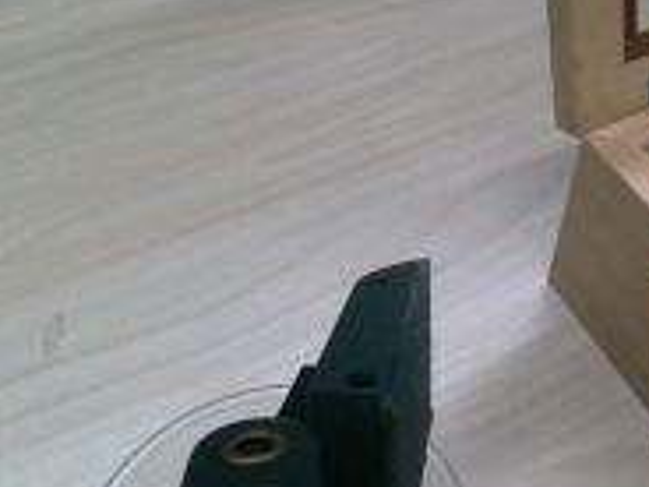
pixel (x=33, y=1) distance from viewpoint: 40.6 centimetres
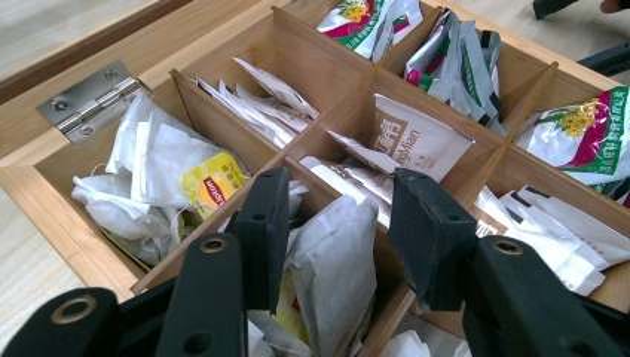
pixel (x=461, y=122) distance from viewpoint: 14.7 centimetres
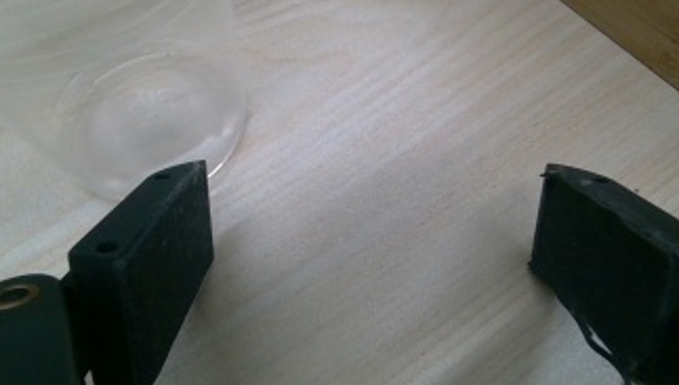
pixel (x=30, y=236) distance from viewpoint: 10.7 centimetres
